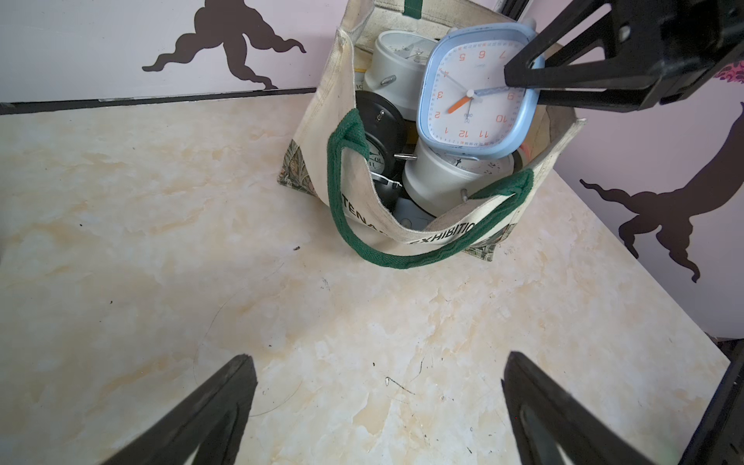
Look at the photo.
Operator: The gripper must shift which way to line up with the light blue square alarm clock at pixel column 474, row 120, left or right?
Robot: right
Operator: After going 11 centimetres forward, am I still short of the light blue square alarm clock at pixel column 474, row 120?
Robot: yep
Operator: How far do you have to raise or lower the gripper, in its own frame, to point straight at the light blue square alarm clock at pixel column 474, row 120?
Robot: 6.2 centimetres up
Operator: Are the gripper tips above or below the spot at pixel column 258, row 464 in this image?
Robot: above
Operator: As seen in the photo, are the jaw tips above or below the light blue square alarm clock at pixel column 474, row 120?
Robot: below
